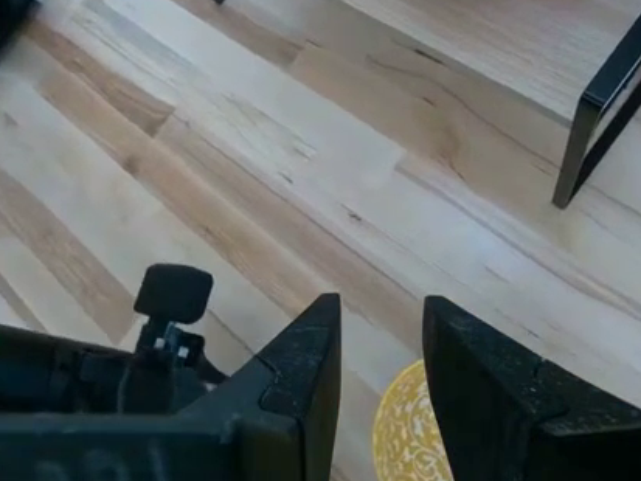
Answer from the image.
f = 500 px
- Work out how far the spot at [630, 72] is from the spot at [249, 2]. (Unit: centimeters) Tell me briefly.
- ~40.8 centimeters
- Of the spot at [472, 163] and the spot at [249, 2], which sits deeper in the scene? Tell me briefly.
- The spot at [249, 2].
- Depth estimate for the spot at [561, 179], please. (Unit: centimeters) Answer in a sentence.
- The depth is 33.2 centimeters.
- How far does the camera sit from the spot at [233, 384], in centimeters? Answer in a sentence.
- I'd say 6.8 centimeters.
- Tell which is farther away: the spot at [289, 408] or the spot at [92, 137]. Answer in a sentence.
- That would be the spot at [92, 137].
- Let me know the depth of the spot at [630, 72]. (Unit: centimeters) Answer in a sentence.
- It's 22.5 centimeters away.
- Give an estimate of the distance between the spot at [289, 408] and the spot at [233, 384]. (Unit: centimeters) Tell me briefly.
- Around 1.1 centimeters, point to point.
